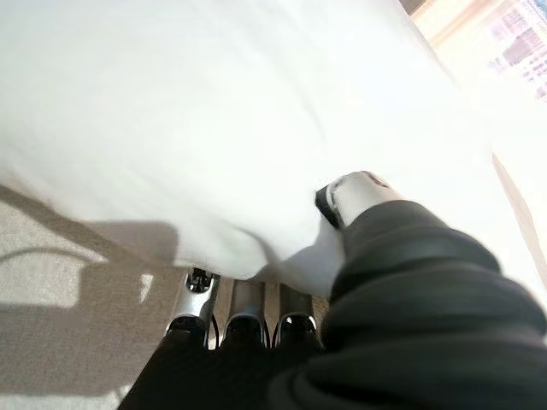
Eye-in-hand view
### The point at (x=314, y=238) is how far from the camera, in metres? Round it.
Approx. 0.09 m

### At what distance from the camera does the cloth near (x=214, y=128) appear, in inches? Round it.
Approx. 3 in

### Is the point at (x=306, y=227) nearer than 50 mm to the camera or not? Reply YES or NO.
NO

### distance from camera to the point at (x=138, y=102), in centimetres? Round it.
Approx. 8 cm

